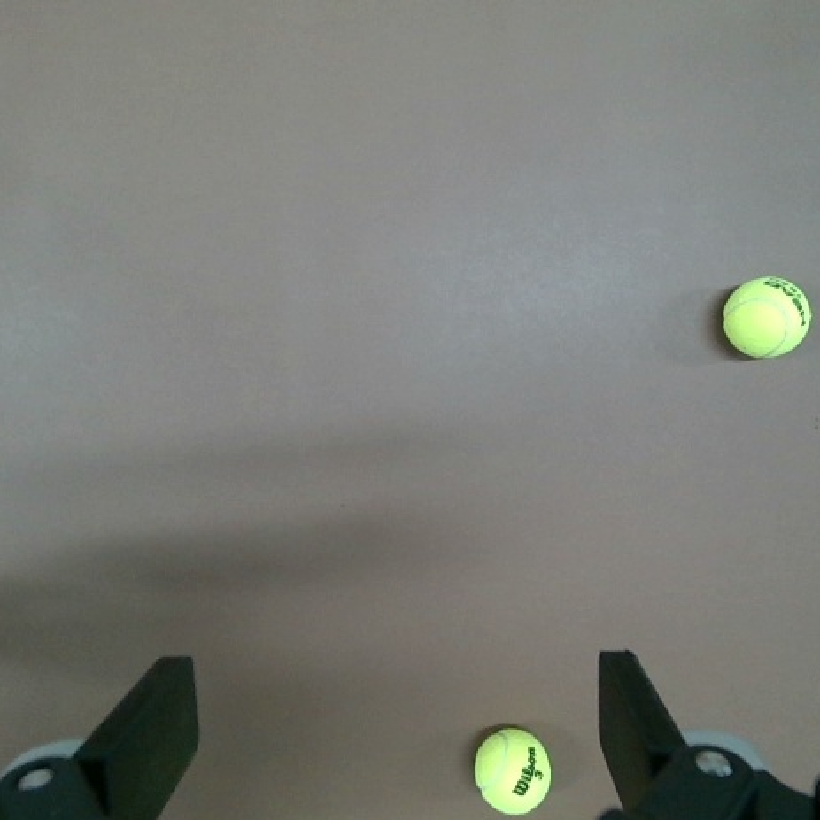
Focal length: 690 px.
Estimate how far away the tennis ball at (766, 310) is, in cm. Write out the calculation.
Real size ≈ 6.5 cm
Endpoints: (766, 277), (766, 356)
Size in pixels = 356 - 277 = 79 px
Depth = focal length × real size / size in pixels = 690 × 6.5 / 79 = 56.8 cm
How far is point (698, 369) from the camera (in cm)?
61.1
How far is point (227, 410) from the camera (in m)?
0.613
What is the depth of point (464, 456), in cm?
61.8
